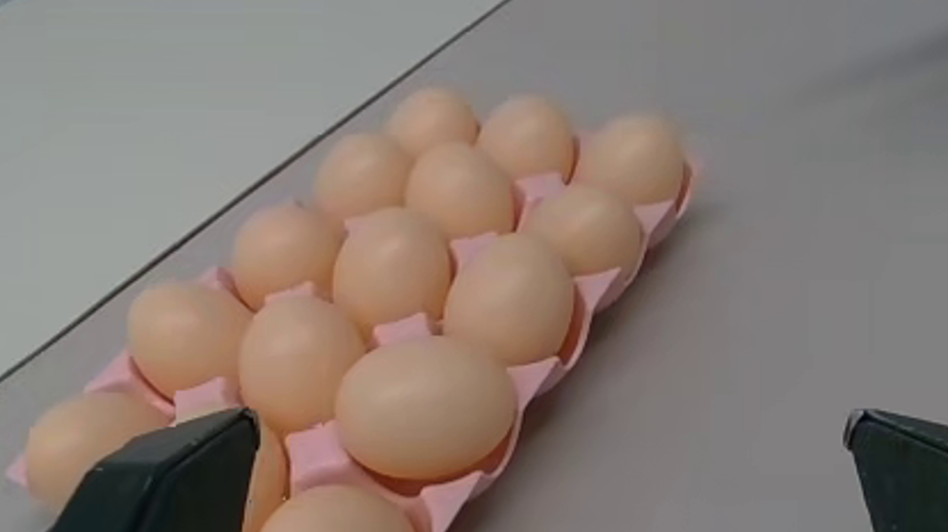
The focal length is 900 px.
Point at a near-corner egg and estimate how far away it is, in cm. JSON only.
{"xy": [510, 300], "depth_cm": 25.9}
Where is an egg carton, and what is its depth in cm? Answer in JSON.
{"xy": [318, 460], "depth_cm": 23.9}
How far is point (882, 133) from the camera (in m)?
0.362
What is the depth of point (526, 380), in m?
0.254
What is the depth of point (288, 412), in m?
0.248
